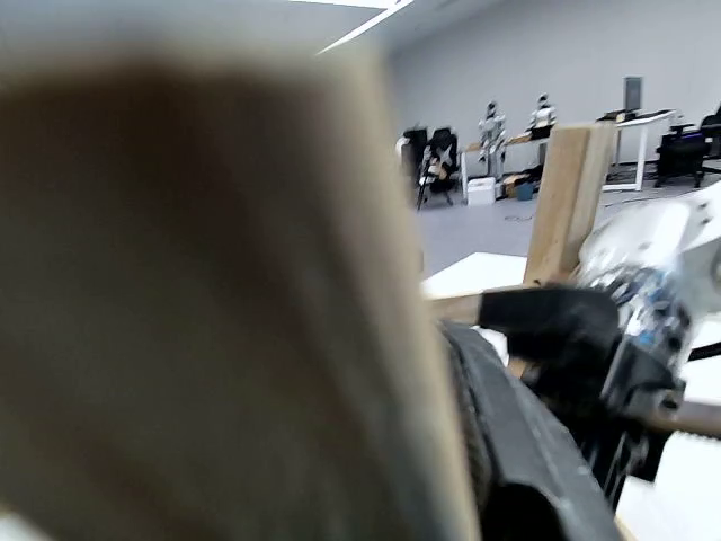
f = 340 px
[request] Depth of the surface at 420,431 from the viewer? Reply in plain English.
[reply] The surface at 420,431 sits about 6.2 centimetres away.
[request] Depth of the surface at 197,427 from the viewer? Reply in plain English.
[reply] The surface at 197,427 sits about 5.2 centimetres away.
[request] Depth of the surface at 302,122 from the viewer? Reply in plain English.
[reply] The surface at 302,122 sits about 5.4 centimetres away.
[request] Depth of the surface at 606,363 from the viewer? Reply in plain English.
[reply] The surface at 606,363 sits about 11.4 centimetres away.
